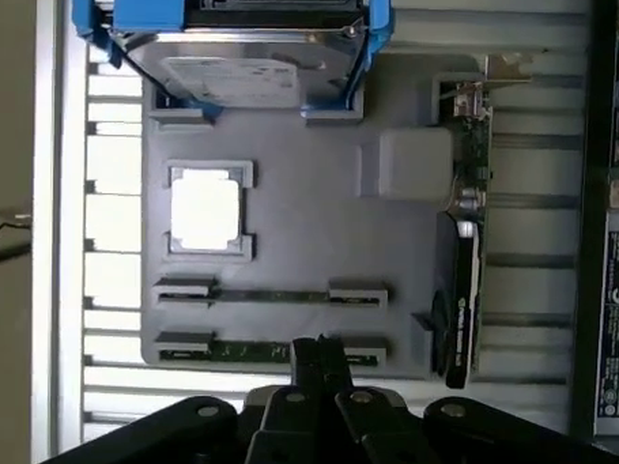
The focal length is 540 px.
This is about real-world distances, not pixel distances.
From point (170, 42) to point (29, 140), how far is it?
1.167 meters

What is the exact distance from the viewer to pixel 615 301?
1.142 feet

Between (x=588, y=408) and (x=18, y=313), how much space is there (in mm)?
1225

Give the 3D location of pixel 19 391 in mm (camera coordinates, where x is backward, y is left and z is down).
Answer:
(-1239, 688, 378)

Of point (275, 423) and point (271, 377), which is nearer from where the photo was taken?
point (275, 423)

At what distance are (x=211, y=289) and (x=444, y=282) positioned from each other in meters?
0.140

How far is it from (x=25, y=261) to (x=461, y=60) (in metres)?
1.171

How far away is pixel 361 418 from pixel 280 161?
25.5 cm

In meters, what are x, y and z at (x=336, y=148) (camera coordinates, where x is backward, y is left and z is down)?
(-0.344, -0.017, -0.053)

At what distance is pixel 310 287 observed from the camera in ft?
1.151

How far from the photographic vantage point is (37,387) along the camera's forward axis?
0.362 meters

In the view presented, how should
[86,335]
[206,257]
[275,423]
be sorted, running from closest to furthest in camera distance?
[275,423], [206,257], [86,335]

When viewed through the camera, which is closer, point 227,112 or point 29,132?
point 227,112

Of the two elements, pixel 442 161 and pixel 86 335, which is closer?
pixel 442 161

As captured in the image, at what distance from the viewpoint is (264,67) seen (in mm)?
233

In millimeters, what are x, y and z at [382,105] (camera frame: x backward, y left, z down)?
(-342, -47, -81)

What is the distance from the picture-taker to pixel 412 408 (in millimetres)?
370

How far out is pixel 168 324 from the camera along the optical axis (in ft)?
1.152

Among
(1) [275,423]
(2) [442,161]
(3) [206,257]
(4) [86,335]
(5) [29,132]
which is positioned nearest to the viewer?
(1) [275,423]

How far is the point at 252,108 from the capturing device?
0.341 m

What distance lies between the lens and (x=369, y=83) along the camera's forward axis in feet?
1.119

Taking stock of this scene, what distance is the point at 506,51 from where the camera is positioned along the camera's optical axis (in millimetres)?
351

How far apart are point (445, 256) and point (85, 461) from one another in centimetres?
24.1
